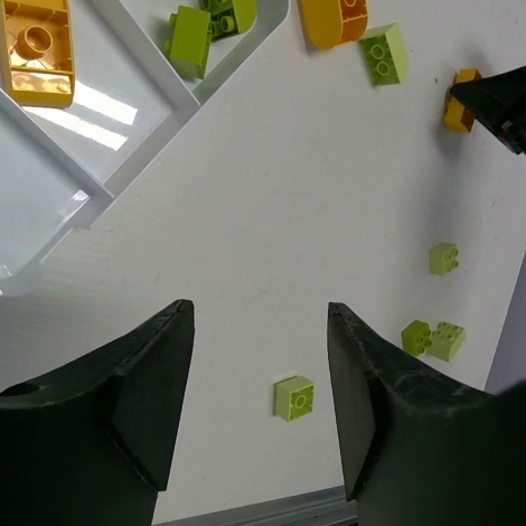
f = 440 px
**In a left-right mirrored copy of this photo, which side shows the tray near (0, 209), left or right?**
right

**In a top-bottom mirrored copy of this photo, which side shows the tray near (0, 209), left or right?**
left

